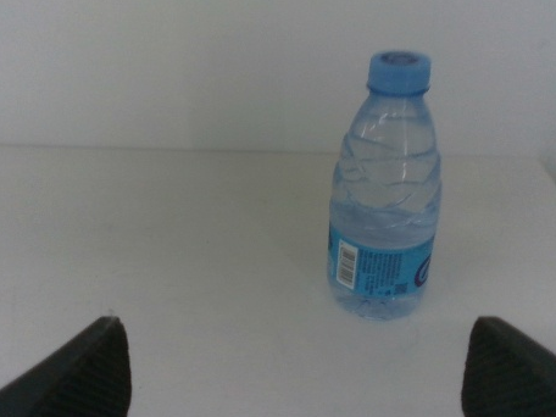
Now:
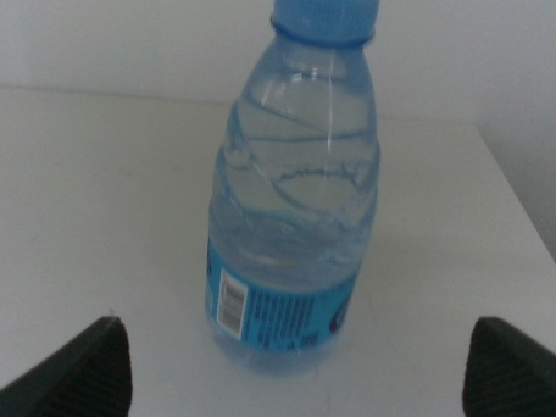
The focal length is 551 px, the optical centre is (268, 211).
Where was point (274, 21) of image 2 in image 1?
[369, 85]
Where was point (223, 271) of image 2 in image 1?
[341, 241]
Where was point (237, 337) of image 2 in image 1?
[351, 287]
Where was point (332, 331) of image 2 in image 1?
[417, 284]
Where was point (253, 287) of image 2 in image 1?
[360, 248]
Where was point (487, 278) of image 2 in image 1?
[542, 265]
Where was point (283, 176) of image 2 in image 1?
[376, 179]
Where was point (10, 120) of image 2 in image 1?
[182, 170]
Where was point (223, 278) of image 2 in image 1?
[341, 246]
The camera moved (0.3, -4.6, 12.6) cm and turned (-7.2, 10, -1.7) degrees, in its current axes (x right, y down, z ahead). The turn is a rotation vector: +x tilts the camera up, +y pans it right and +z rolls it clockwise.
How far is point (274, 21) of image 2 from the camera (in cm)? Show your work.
Match in image 1: (369, 85)
Lens distortion: small
With the camera's turn undone = (369, 85) rotated by (7.2, -10, 1.7) degrees = (278, 14)
Disparity in y = 14 - 21 = -7 px, too small to triangulate
Estimated depth ~ 15.8 cm
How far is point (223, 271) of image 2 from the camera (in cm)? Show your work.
Match in image 1: (341, 241)
Lens distortion: small
With the camera's turn undone = (341, 241) rotated by (7.2, -10, 1.7) degrees = (244, 172)
Disparity in y = 172 - 271 = -99 px
Pixels from centre = 172 - 211 = -39 px
Depth = (focal length * move down - pixels from centre * move ahead) / disparity = (551 * (-4.6) - (-39) * 12.6) / (-99) = (-2534.6 - (-491.4)) / (-99) = -2043.2 / (-99) = 20.6 cm
